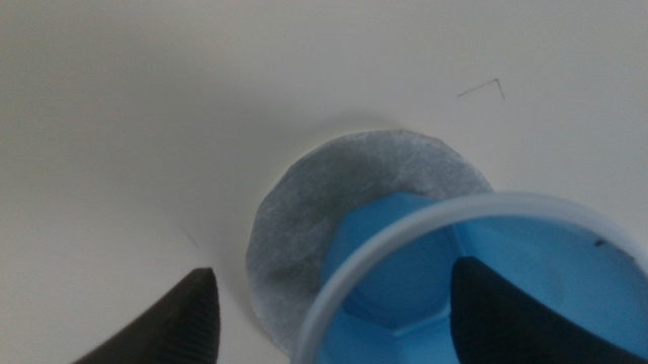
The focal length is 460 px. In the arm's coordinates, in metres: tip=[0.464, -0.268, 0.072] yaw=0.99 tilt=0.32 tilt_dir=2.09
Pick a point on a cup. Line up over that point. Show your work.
Cup: at (406, 265)
Going straight down, the gripper lands at: (322, 269)
Error right in the picture ≈ 0.029 m
Error up in the picture ≈ -0.001 m
Picture right, in the arm's axes = (cos(yaw), sin(yaw)) = (cos(0.99), sin(0.99)) = (0.549, 0.836)
Picture up, in the arm's axes = (-sin(yaw), cos(yaw)) = (-0.836, 0.549)
Move = error right × picture right + error up × picture up = 0.029 × (0.549, 0.836) + (-0.001) × (-0.836, 0.549) = (0.017, 0.024) m
Target = tip + move = (0.464, -0.268) + (0.017, 0.024) = (0.481, -0.244) m
Length of the move = √(0.017² + 0.024²) = 0.029 m
Lined up to begin with (within 0.02 m)? 0.029 ≥ 0.02, so no
